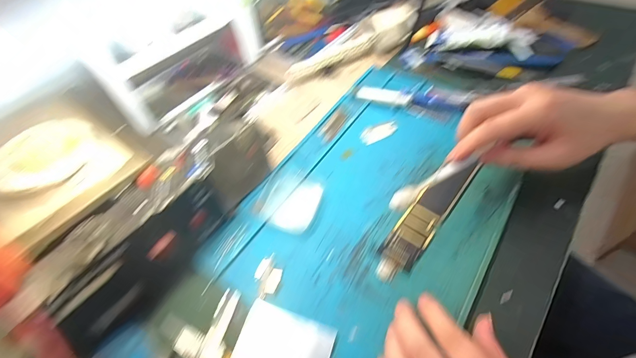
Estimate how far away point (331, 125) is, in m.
0.423
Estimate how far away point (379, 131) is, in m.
0.410
